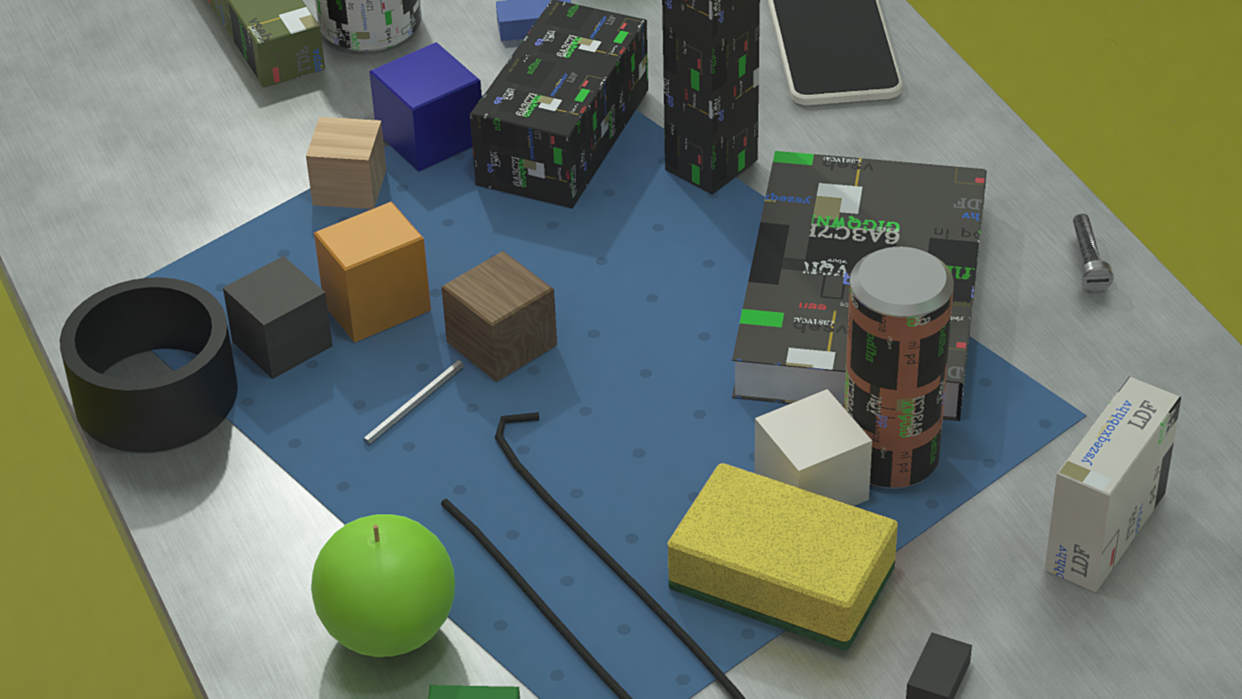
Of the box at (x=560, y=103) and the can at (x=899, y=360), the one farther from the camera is the box.
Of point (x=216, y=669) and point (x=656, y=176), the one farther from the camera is point (x=656, y=176).
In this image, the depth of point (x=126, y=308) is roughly 4.9ft.
